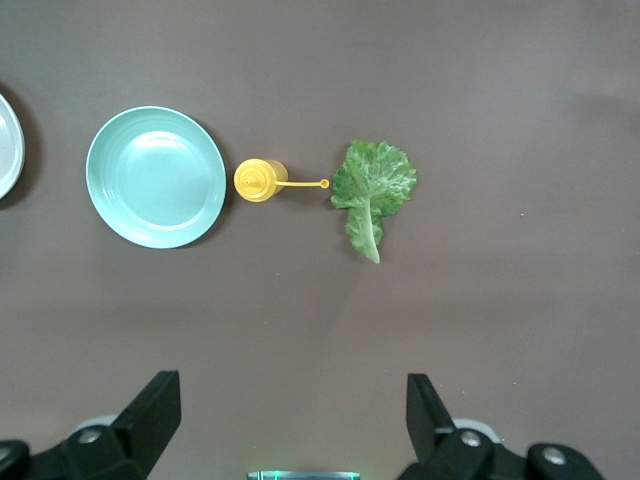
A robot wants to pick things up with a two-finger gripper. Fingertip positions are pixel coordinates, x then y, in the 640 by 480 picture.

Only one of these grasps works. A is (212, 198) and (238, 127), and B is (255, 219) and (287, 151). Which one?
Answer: B

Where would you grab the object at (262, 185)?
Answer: [[256, 210], [282, 161]]

